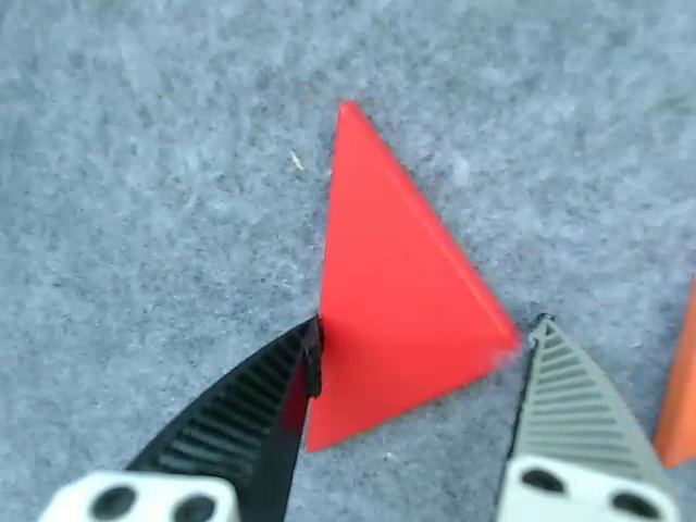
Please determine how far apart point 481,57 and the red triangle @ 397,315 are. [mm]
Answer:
I get 63 mm.
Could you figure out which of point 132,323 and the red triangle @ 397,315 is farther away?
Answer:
That's point 132,323.
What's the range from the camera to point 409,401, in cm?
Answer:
Estimated at 13.1 cm.
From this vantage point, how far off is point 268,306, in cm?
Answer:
13.9 cm from the camera.
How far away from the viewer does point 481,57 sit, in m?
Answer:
0.107 m.
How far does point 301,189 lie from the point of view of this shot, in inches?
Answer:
Roughly 4.9 in from the viewpoint.
